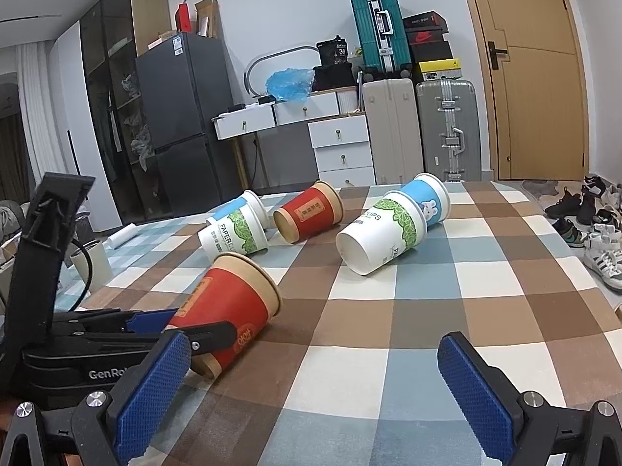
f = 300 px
If you removed whichever of the blue cup seen at (426, 191) or the red paper cup seen at (315, 211) is further left in the image, which would remain?
=> the blue cup
If your gaze crosses the photo side to side and lands on the blue cup seen at (426, 191) earlier than the red paper cup seen at (315, 211), which edge is it heading toward, right or left?
=> left
